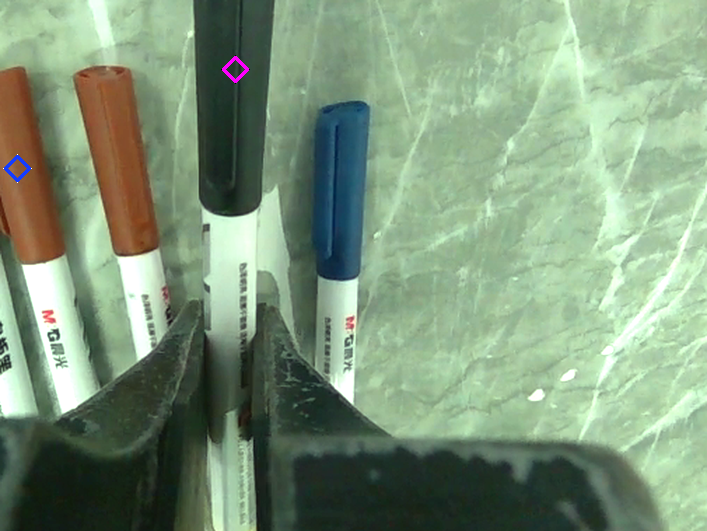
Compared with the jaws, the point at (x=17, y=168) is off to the left.
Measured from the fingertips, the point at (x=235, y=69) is 0.072 metres away.
